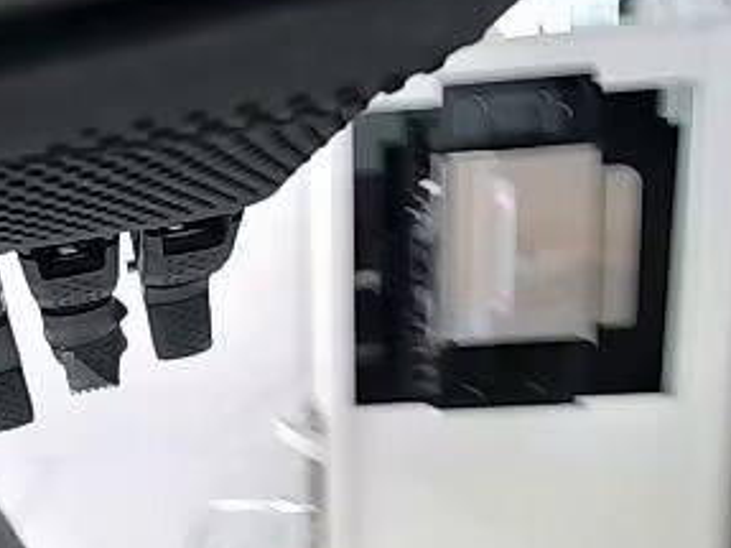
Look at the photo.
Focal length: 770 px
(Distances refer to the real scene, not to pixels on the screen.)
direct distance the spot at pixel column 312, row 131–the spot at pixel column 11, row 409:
0.111 m.
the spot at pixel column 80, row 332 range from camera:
0.139 m.
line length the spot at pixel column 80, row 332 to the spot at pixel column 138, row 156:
0.080 m.
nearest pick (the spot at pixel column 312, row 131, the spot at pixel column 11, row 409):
The spot at pixel column 312, row 131.
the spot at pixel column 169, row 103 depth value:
0.062 m.
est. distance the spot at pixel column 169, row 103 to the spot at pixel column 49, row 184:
0.017 m.
